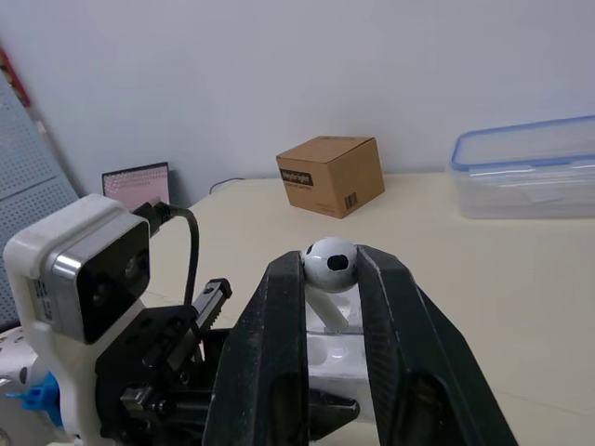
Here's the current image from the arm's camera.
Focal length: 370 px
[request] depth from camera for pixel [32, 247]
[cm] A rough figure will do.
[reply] 13 centimetres
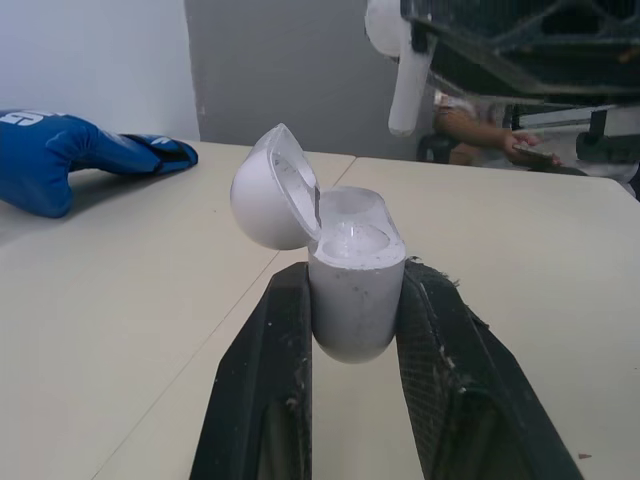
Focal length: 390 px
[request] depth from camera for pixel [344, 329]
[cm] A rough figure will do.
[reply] 8 centimetres
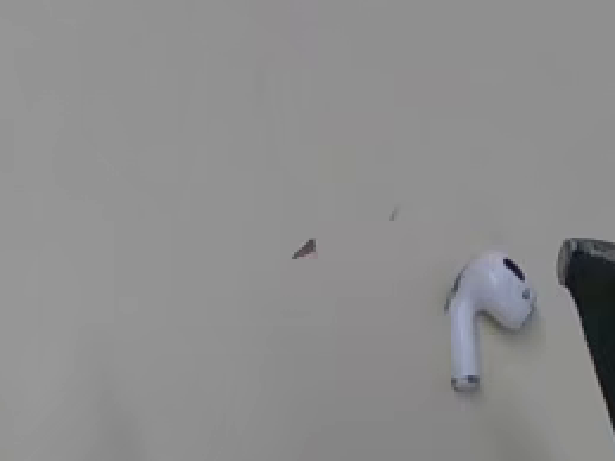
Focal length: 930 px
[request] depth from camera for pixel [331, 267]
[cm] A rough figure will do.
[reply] 21 centimetres
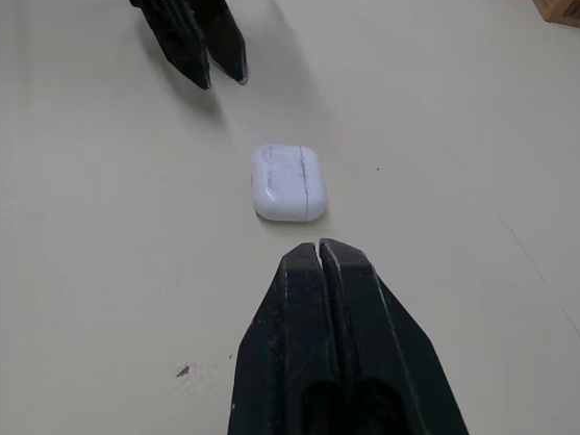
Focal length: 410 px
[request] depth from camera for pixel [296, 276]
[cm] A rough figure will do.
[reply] 7 centimetres
